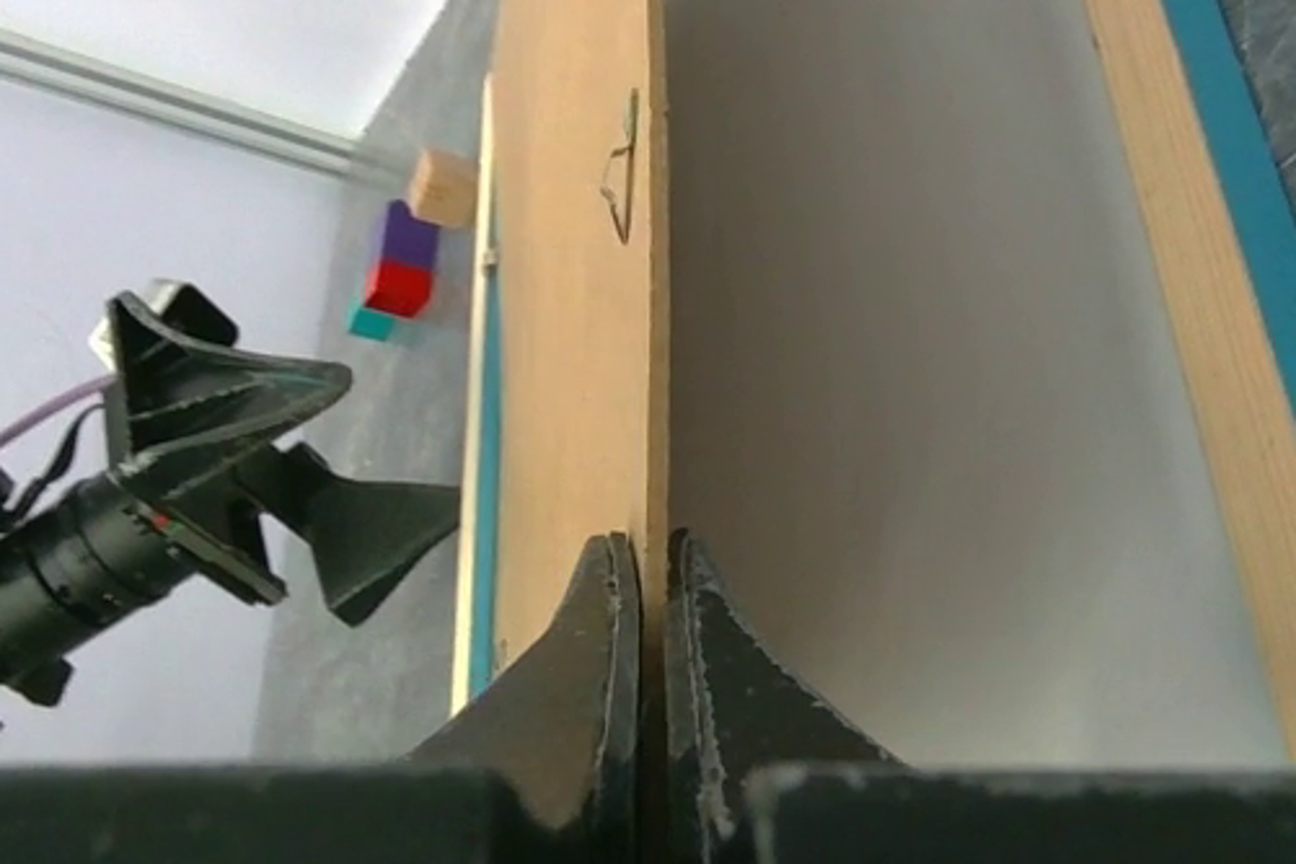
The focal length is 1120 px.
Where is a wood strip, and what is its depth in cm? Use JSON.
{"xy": [1242, 407], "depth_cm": 18.3}
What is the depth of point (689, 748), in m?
0.080
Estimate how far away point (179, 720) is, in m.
0.894
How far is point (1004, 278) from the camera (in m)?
0.239
